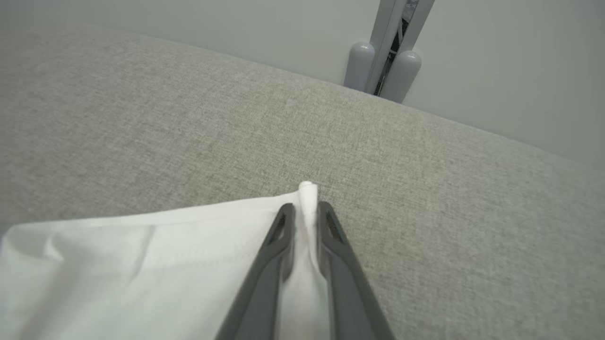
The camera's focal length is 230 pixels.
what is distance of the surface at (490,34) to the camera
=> around 0.283 m
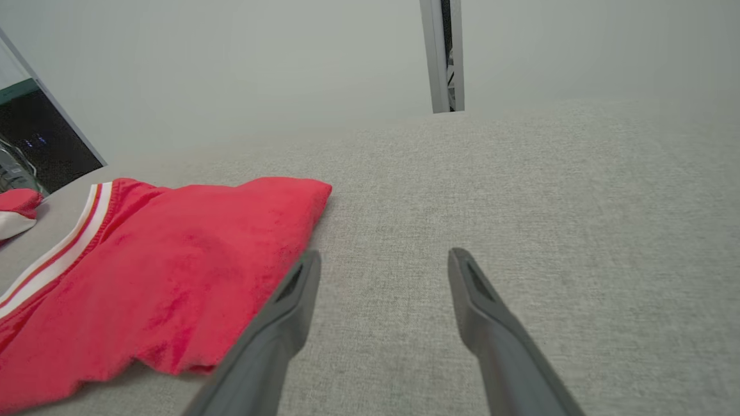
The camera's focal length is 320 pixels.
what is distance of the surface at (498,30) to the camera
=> around 0.552 m
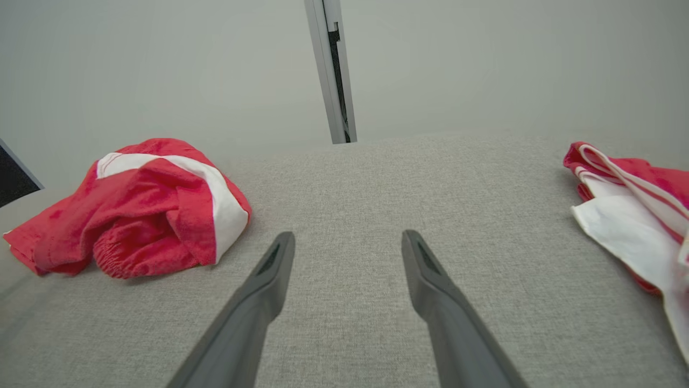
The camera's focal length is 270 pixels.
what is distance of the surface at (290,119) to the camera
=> around 0.648 m
